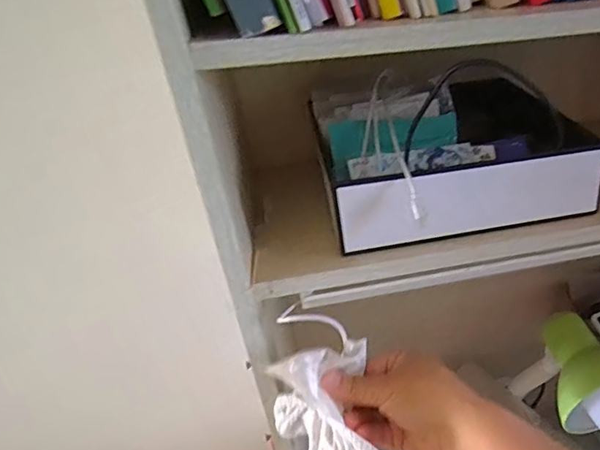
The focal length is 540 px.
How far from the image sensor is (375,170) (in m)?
0.42

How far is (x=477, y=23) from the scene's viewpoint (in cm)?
33.3

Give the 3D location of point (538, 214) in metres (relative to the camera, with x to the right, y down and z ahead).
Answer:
(0.192, -0.009, 0.404)

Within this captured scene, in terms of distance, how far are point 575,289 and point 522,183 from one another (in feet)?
1.04

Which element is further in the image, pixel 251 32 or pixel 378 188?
pixel 378 188

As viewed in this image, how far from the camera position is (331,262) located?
1.363ft

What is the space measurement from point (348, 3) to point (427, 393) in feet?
0.85

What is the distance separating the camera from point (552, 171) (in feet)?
1.29

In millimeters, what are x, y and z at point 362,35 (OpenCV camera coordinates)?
(41, -116, 334)

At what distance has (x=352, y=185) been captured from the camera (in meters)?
0.39

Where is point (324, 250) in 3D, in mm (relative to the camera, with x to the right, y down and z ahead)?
(22, 21, 427)

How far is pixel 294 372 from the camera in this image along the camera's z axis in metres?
0.37

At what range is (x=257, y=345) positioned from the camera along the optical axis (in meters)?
0.42

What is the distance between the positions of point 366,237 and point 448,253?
0.07 metres

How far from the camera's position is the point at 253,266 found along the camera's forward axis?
42.0 cm

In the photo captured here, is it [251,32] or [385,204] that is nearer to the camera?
[251,32]

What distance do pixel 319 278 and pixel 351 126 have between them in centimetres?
12.4

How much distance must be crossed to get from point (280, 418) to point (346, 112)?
25.4 centimetres

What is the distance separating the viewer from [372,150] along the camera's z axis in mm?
422

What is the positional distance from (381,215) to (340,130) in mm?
80

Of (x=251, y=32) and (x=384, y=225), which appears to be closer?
(x=251, y=32)
